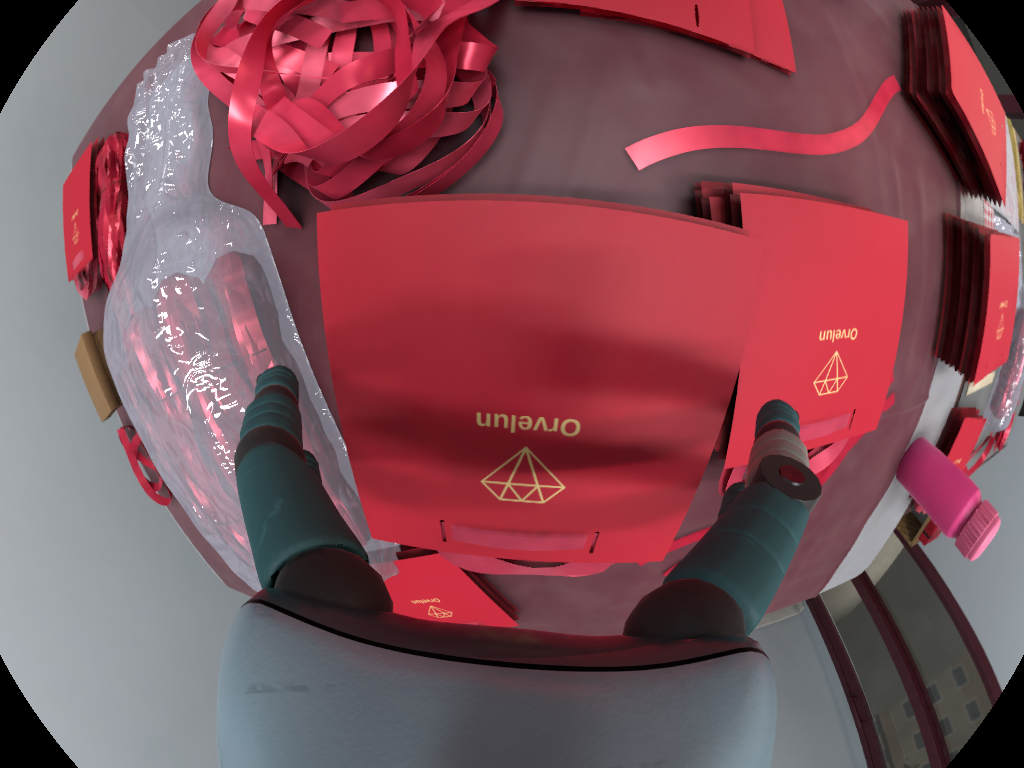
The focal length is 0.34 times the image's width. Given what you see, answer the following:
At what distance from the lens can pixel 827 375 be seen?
0.148 m

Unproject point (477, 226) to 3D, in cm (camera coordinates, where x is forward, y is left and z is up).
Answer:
(9.6, 1.0, 4.7)

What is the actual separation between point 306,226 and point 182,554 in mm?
1184

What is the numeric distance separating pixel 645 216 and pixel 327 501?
10.8 centimetres

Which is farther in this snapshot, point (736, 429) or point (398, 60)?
point (736, 429)

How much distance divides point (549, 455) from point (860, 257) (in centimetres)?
20.7

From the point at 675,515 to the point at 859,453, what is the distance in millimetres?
302

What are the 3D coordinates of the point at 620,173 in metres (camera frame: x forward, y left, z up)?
(0.166, -0.061, 0.119)

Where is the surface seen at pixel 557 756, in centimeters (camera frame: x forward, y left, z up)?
(1.7, -0.4, -3.1)

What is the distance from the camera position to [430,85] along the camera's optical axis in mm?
102

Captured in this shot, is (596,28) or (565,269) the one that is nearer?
(565,269)

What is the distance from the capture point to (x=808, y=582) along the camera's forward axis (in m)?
0.324

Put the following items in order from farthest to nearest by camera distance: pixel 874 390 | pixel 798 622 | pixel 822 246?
pixel 798 622 > pixel 874 390 > pixel 822 246

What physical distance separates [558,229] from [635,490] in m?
0.103

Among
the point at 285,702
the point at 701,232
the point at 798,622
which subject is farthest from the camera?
the point at 798,622

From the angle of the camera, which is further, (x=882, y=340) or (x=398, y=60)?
(x=882, y=340)

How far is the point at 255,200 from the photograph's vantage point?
0.591ft

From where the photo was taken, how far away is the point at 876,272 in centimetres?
11.7

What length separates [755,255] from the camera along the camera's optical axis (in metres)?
0.090

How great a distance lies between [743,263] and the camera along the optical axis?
0.092 metres

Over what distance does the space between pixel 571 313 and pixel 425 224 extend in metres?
0.053

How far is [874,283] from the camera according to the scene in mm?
120

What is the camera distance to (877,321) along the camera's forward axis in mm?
129
